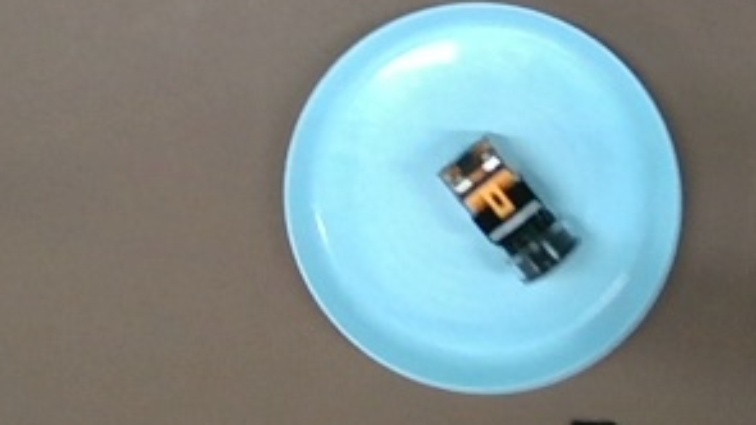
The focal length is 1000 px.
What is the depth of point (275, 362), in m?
0.515
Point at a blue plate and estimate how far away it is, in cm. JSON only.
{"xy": [398, 267], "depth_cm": 49.1}
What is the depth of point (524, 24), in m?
0.467
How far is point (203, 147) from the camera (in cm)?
51.7
